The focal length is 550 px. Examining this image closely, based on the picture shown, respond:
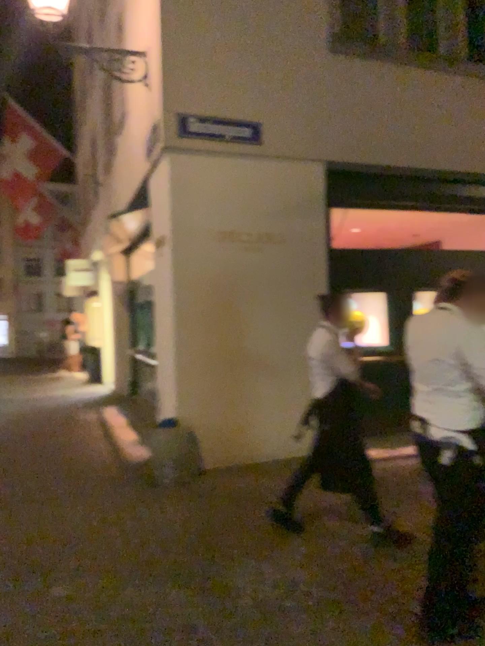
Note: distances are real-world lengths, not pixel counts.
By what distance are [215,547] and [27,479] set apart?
81.0 inches

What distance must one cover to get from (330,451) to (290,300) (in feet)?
3.53

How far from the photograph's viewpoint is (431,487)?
2.54 m

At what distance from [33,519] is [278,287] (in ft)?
8.00

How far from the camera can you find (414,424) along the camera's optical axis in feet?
8.34

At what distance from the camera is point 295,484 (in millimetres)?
3896

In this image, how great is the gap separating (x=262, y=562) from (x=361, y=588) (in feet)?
2.01

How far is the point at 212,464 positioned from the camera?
4902 millimetres

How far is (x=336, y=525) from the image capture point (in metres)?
3.86

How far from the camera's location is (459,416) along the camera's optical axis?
2447 mm

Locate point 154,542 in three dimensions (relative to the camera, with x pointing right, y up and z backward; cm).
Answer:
(-58, -150, -361)

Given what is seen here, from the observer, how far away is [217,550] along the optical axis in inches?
137

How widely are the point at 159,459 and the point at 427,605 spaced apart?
8.46ft

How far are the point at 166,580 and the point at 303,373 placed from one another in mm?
1512

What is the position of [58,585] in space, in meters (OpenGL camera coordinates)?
(-1.03, -1.52, -3.07)

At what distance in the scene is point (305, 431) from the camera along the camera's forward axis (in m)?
3.73

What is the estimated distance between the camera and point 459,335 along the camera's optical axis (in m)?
2.43

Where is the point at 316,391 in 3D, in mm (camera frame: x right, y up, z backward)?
(486, -492, -3578)
